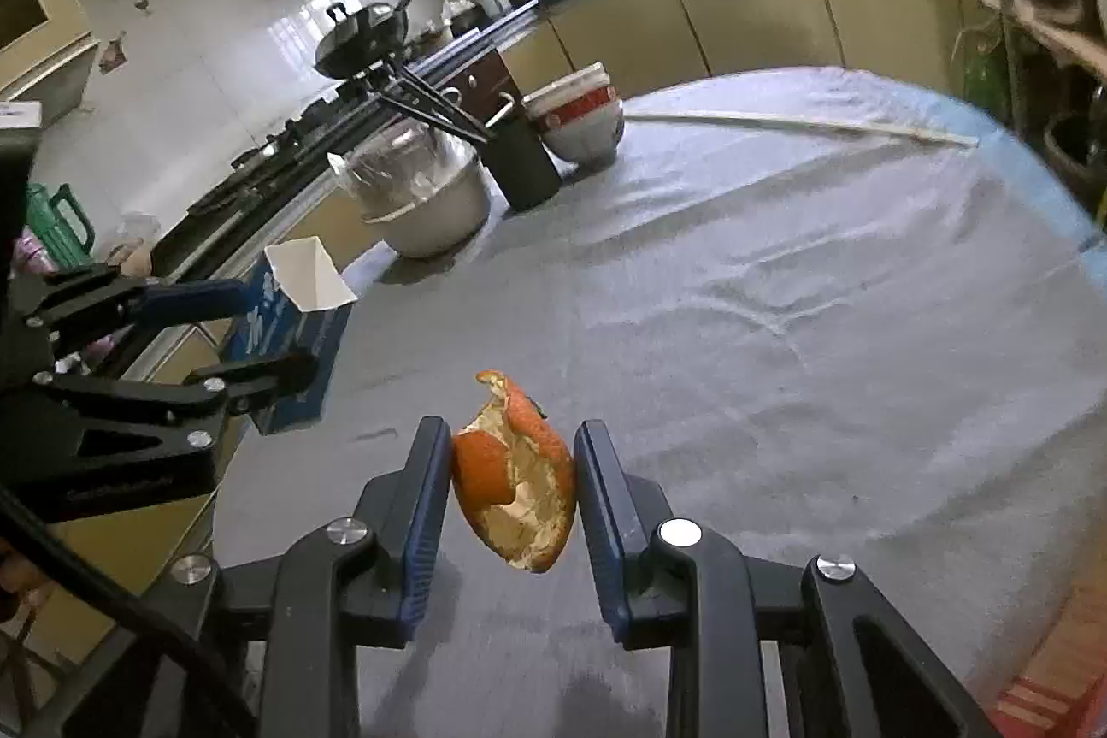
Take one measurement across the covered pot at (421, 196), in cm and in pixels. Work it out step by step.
Actual span ~ 16.6 cm
Edge pixels: (364, 221), (476, 152)
Apparent span = sqrt((476 - 364)**2 + (221 - 152)**2) = 132 px
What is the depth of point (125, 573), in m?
0.516
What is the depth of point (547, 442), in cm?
11.0
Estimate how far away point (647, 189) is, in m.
0.528
